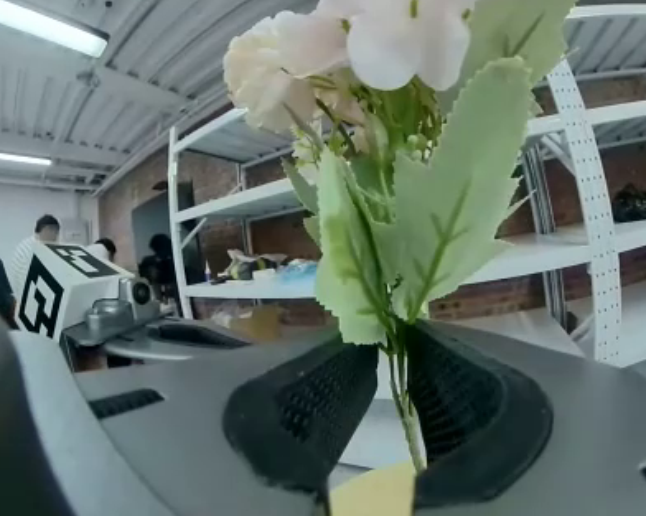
Prompt: From the camera's point of view, is the surface at (272, 154) more than 230 centimetres away?
Response: no

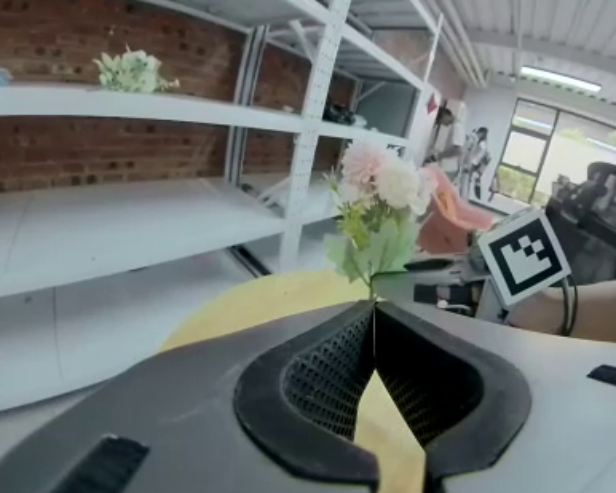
Prompt: From the camera's point of view, is the surface at (214, 55) more than 50 centimetres away?
Response: yes

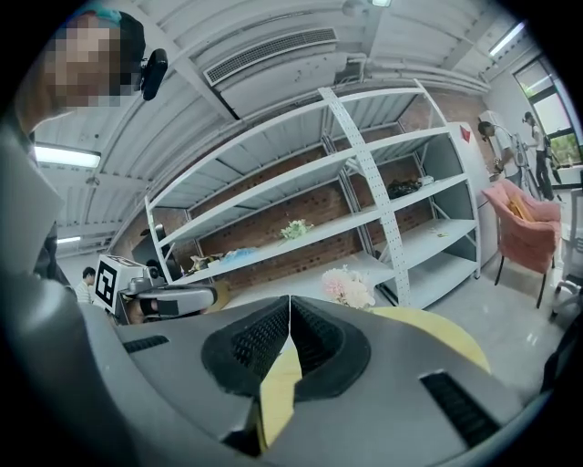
Prompt: From the camera's point of view, is the flowers at (348, 285) more than 35 centimetres away?
Response: no

